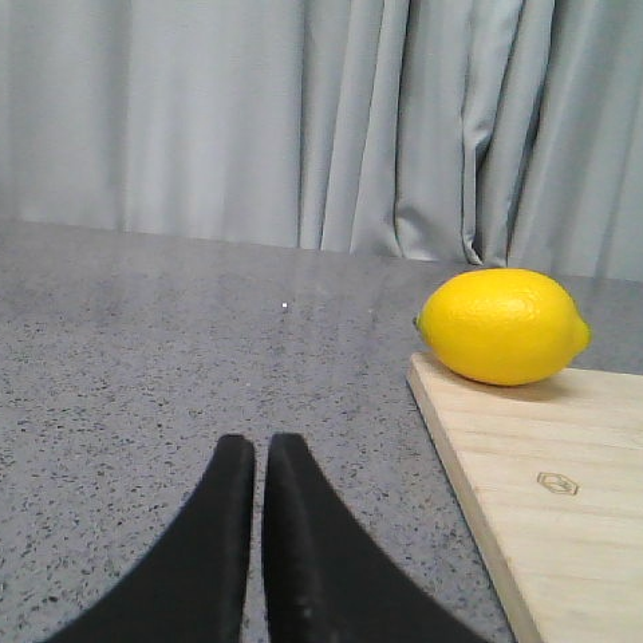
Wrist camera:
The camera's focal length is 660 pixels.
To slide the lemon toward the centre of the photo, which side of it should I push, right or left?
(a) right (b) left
a

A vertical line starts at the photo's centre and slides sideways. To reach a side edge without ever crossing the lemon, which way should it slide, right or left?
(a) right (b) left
b

